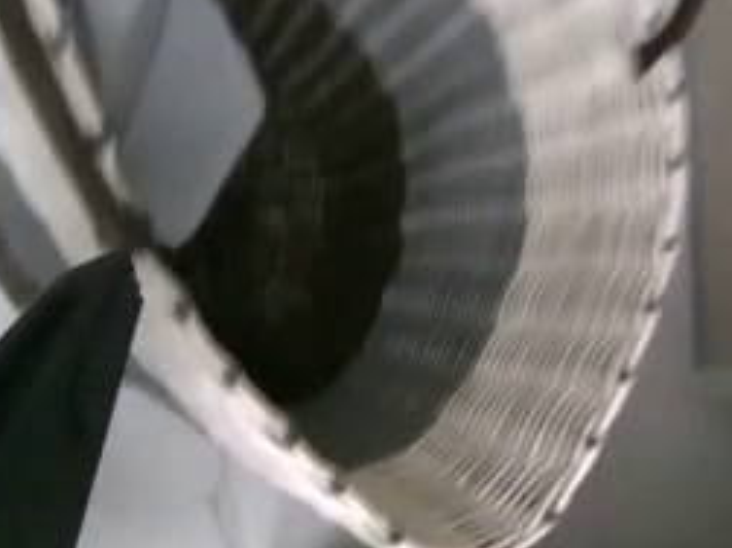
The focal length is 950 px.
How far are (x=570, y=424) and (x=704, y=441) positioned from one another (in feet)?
2.346

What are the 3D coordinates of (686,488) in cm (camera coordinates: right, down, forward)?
(39.3, 26.2, 112.2)

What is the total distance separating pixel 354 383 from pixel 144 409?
0.684 feet

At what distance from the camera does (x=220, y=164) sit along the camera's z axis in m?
0.766

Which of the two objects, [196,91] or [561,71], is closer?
[561,71]

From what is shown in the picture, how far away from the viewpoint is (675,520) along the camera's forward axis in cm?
111.0

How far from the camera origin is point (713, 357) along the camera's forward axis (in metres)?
1.112

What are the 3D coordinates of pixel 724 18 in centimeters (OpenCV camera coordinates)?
(43.7, -31.1, 113.0)

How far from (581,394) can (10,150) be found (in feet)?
1.040

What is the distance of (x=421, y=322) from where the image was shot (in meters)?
0.694

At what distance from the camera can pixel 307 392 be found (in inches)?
29.44

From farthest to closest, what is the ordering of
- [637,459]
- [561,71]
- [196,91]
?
1. [637,459]
2. [196,91]
3. [561,71]

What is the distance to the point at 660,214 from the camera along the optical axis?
517 millimetres

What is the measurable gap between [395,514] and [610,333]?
15.5 cm

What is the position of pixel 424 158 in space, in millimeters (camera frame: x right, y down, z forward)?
(46, -89, 735)

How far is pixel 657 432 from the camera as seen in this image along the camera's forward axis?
43.49 inches

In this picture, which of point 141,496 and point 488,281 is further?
point 141,496

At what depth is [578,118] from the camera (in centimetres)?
57.9

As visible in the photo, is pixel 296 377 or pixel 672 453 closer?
pixel 296 377

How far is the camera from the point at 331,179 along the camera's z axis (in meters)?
0.847

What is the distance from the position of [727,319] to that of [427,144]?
21.80 inches

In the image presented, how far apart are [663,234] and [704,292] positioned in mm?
668

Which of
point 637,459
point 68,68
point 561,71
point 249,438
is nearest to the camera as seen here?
point 68,68
